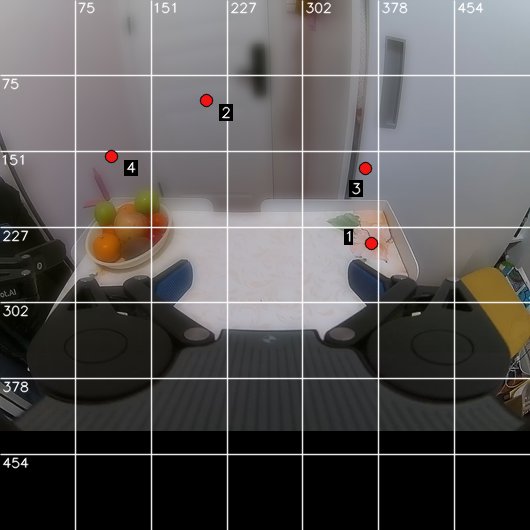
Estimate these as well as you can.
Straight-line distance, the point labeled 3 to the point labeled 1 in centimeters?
18.5

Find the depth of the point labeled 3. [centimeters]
54.0

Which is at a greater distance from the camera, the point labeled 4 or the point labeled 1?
point labeled 4

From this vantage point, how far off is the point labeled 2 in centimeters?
122.2

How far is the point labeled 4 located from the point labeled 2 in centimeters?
59.7

